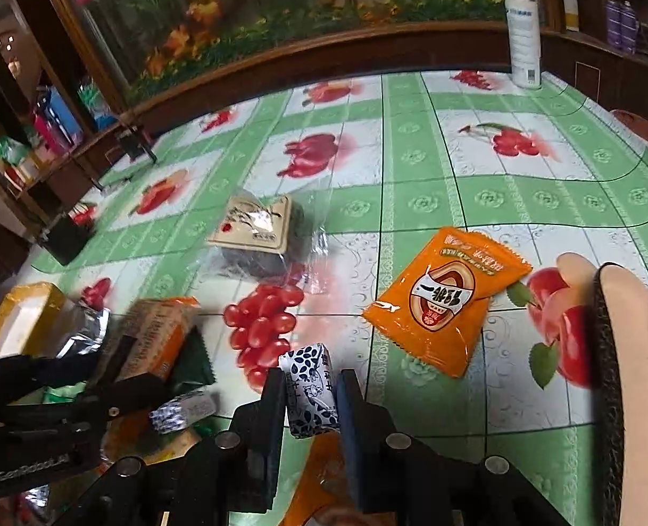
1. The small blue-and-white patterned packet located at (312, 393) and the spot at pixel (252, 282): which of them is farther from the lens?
The spot at pixel (252, 282) is further.
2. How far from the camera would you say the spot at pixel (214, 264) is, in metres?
Depth: 0.249 m.
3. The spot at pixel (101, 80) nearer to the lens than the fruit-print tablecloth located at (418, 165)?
No.
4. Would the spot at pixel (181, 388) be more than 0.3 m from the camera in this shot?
No.
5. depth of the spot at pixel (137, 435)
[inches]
5.5 in or so.
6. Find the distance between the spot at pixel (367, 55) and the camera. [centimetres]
Roughly 96.8 cm from the viewpoint.
